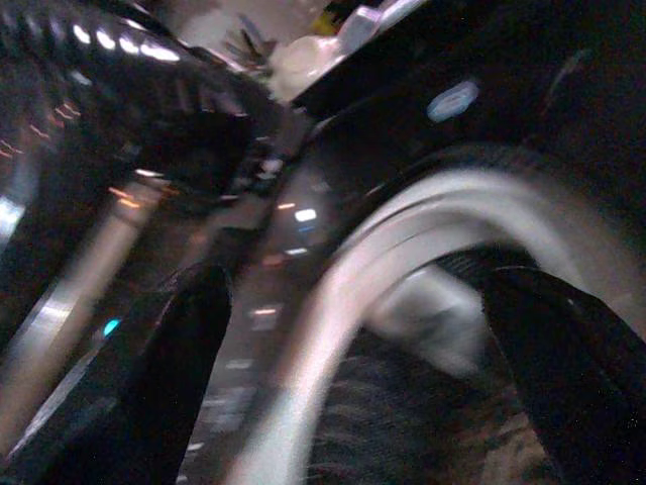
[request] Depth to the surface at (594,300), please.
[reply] 7.7 centimetres
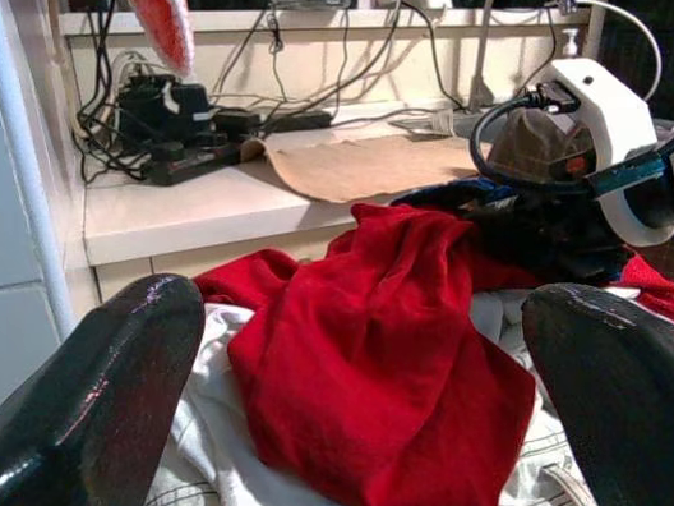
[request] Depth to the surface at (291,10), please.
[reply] 92.0 centimetres
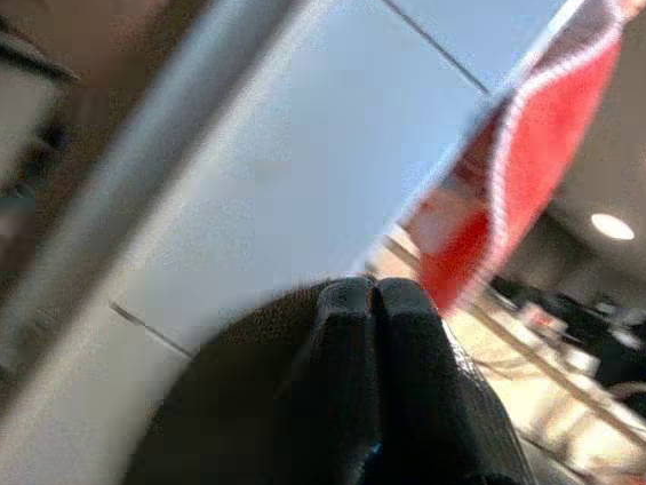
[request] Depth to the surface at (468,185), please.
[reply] 40.6 centimetres
